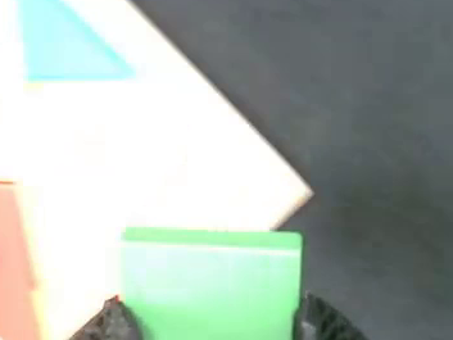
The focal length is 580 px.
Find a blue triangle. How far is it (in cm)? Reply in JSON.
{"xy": [64, 49], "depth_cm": 17.5}
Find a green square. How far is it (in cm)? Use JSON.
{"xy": [213, 298], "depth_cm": 12.5}
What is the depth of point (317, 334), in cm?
11.5
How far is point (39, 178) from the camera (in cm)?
18.7
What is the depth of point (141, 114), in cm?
18.2
